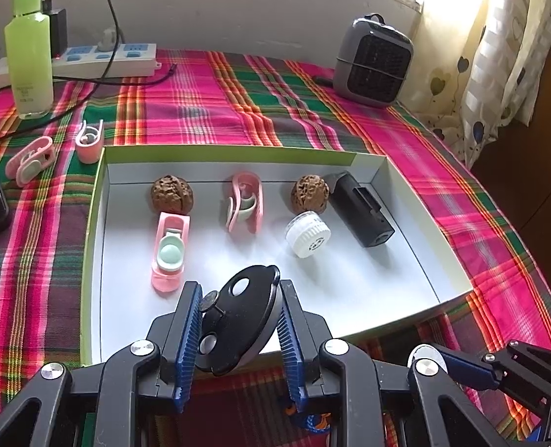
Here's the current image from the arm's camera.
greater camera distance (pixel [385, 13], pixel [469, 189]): pixel [385, 13]
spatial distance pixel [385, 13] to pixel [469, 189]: 473mm
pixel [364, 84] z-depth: 411mm
